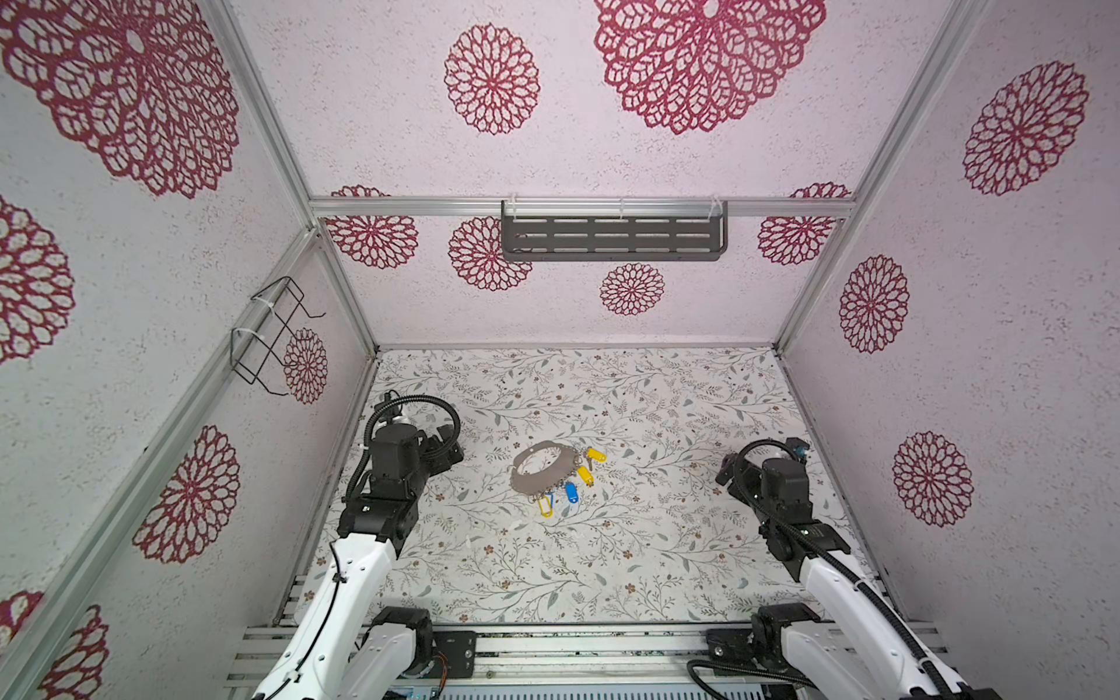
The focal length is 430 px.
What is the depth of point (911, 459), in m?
0.841
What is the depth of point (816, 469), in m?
0.994
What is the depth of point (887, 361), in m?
0.898
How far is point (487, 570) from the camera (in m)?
0.852
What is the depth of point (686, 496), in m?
0.951
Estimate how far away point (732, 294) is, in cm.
116.4
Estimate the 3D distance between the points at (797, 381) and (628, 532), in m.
0.699
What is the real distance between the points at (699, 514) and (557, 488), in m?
0.309
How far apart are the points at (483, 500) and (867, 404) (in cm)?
87.1
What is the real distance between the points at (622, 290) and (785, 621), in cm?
80.9
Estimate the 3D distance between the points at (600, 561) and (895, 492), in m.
0.613
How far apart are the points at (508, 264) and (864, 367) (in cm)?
85.8
